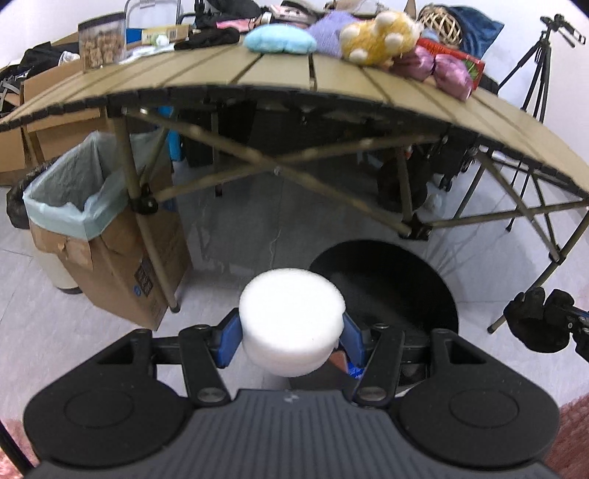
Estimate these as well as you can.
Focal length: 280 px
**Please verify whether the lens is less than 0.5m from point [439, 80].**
Yes

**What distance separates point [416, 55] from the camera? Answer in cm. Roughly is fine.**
Measured from the camera, point [416, 55] is 26cm away.

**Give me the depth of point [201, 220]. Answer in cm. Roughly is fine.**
The camera sees point [201, 220] at a depth of 78cm.

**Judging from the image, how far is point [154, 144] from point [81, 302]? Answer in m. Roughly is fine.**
The Euclidean distance from point [154, 144] to point [81, 302] measures 0.47m.

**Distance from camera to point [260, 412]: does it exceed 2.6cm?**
Yes

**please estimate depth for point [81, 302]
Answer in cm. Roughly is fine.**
From the viewpoint of this photo, point [81, 302] is 54cm away.

